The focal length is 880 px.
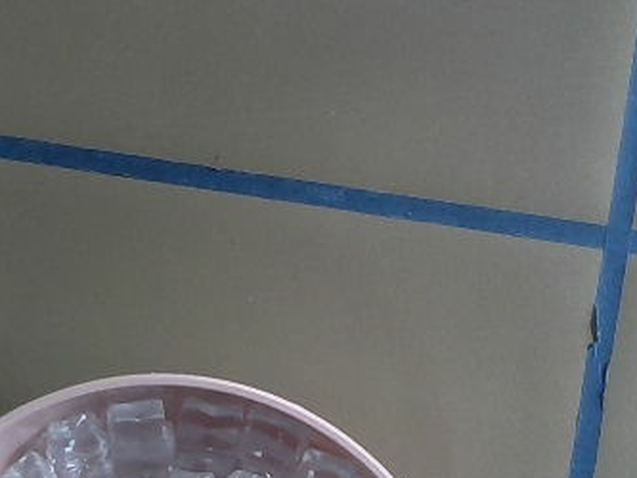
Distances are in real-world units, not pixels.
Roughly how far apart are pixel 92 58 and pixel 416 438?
214 mm

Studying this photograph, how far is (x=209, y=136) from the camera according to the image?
0.380m

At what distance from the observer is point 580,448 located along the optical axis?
374 mm

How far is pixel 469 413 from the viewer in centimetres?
37.5

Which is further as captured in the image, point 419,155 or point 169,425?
point 419,155

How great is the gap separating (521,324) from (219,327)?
12.8 centimetres

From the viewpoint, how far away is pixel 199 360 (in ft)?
1.240

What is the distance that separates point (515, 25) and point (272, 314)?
161mm

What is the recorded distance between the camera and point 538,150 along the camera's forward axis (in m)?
0.376

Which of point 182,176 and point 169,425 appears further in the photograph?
point 182,176

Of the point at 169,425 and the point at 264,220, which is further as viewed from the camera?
the point at 264,220

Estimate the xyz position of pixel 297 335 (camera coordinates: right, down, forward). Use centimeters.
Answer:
(-0.9, 4.1, 37.7)

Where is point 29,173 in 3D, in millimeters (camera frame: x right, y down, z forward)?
(-125, -29, 381)

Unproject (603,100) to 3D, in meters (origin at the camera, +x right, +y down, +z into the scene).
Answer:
(0.120, -0.059, 0.376)

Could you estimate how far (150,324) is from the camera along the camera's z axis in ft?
1.243

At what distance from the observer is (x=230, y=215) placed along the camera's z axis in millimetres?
379

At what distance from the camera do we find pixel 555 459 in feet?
1.227

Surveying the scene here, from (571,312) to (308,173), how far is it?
12.6cm

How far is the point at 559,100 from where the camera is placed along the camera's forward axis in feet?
1.235

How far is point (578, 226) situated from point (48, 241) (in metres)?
0.227

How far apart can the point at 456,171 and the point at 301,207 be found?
0.222 feet
